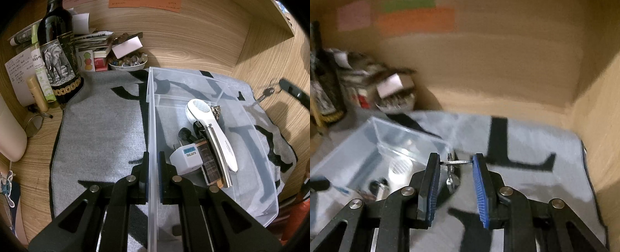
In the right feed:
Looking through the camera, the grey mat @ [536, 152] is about 328 millimeters away.
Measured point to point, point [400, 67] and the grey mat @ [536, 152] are 398 millimeters apart.
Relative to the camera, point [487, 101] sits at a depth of 439 millimeters.
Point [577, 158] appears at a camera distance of 293 millimeters.
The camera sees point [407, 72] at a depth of 408 millimeters.
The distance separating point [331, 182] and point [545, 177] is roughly 395 millimeters.
